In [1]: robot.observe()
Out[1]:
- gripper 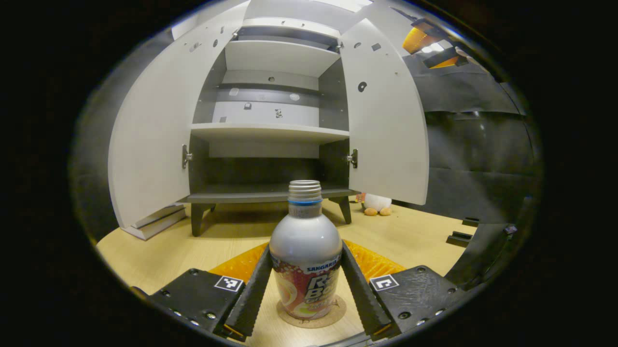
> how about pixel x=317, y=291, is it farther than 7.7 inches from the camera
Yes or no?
no
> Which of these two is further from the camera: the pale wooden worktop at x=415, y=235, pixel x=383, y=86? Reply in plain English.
The pale wooden worktop at x=415, y=235, by depth.
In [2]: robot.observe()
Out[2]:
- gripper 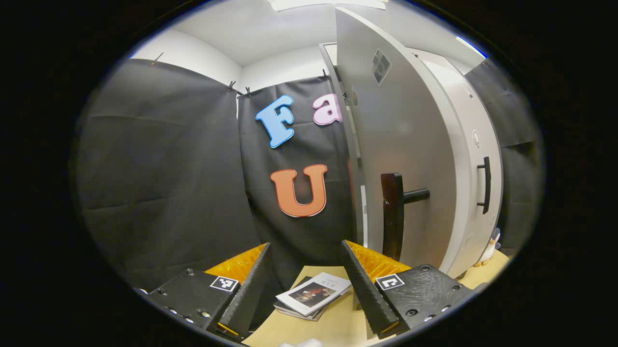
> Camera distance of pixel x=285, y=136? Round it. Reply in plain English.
I'd say 32 inches.
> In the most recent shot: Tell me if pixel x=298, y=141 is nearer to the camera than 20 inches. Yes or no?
no
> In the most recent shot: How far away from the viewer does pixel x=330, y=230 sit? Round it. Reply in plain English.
Maybe 31 inches.
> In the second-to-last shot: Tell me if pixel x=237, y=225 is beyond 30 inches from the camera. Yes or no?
no
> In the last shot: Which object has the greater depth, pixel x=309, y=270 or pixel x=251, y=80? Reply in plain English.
That's pixel x=251, y=80.
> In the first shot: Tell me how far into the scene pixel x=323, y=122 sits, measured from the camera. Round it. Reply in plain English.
Roughly 25 inches.
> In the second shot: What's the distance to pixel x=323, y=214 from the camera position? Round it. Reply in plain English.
Approximately 31 inches.
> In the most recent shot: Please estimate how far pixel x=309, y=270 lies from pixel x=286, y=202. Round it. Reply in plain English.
It's about 18 inches.
